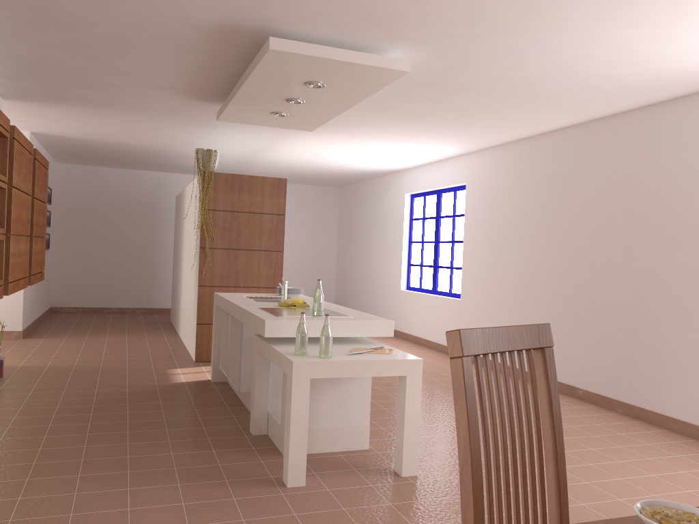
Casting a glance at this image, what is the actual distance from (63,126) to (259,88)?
3620mm

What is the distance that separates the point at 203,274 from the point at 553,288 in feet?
11.6

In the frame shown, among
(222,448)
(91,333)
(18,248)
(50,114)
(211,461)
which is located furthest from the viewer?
(91,333)

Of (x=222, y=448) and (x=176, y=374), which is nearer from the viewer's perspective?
(x=222, y=448)

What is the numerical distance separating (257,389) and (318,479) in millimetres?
896

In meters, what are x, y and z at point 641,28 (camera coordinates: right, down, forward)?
(1.58, -1.27, 3.29)

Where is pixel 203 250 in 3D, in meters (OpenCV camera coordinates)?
(-1.53, -0.12, 6.32)

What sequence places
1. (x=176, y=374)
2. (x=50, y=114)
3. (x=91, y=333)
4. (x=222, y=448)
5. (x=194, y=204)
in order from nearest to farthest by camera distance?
(x=222, y=448)
(x=176, y=374)
(x=50, y=114)
(x=194, y=204)
(x=91, y=333)

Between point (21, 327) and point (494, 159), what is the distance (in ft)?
19.5

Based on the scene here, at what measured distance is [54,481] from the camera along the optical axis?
3.02m

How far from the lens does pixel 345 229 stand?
37.4ft

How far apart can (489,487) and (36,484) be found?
2.60 meters

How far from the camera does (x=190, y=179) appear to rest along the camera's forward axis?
1083 centimetres

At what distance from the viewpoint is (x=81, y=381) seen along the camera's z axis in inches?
206

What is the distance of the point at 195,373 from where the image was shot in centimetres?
577

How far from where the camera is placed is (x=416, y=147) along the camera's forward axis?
7.14 m

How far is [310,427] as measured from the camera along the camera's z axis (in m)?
3.61

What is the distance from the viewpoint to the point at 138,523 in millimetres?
2607

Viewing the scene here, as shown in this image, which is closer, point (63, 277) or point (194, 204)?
point (194, 204)

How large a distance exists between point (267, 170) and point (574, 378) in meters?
5.99

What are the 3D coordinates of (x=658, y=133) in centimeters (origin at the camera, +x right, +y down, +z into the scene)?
(242, -101, 473)

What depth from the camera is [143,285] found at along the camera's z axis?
34.8ft

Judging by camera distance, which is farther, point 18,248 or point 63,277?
point 63,277
